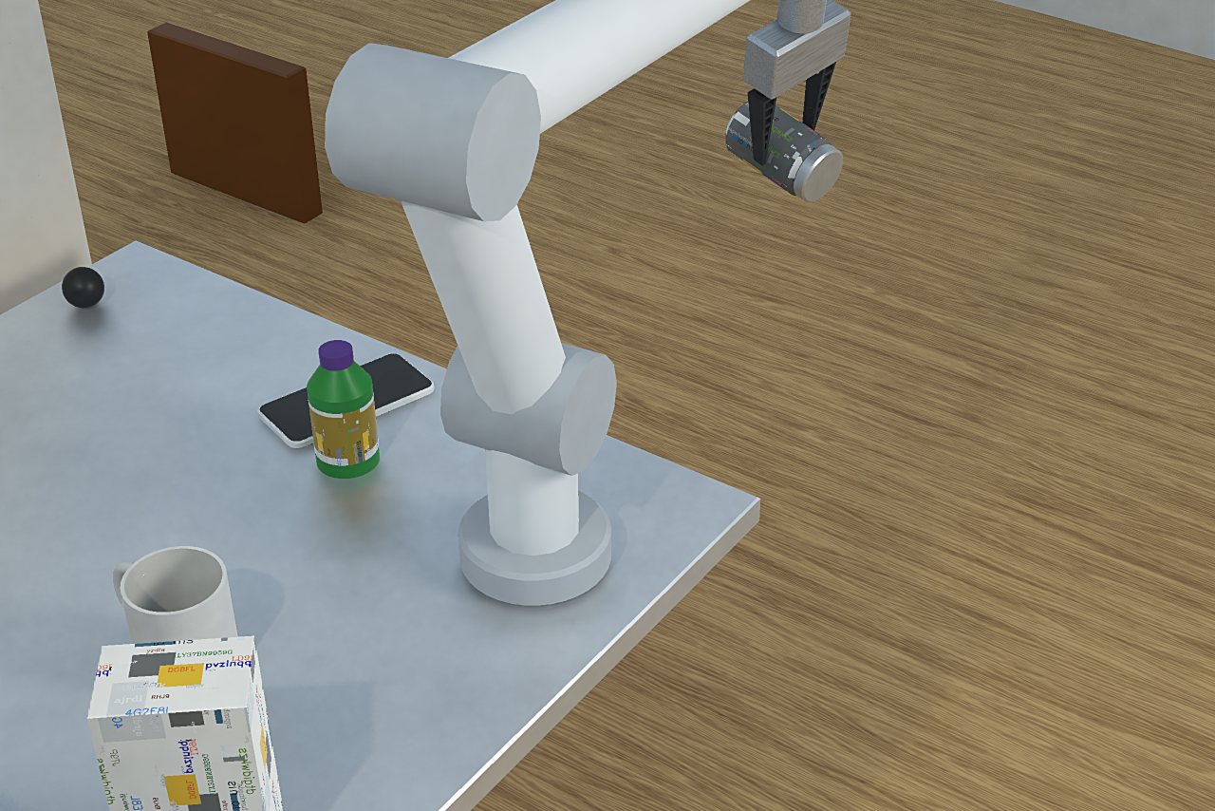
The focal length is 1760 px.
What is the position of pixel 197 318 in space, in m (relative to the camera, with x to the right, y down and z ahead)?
(-0.424, -0.090, 1.821)

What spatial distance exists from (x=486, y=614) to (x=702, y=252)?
7.604 ft

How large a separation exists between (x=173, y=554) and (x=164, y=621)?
7.6 centimetres

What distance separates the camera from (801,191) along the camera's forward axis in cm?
178.2

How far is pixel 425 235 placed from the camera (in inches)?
47.25

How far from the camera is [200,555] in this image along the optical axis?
4.522 feet

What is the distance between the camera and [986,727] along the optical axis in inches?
101.33

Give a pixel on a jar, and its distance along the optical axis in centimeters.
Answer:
[788,154], 177.9 centimeters

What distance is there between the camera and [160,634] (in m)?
1.327

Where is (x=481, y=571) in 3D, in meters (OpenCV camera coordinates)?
(-0.104, 0.136, 1.451)

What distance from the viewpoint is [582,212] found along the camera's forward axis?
3.836 m

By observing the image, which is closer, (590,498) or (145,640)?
(145,640)

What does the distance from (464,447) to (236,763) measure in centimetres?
53.0

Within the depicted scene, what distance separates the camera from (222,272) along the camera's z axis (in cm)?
364.1

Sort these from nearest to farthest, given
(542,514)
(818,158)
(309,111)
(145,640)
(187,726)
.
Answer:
1. (187,726)
2. (145,640)
3. (542,514)
4. (818,158)
5. (309,111)

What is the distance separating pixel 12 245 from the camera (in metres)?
1.946

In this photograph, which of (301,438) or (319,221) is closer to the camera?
(301,438)

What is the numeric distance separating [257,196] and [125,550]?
242.3 centimetres
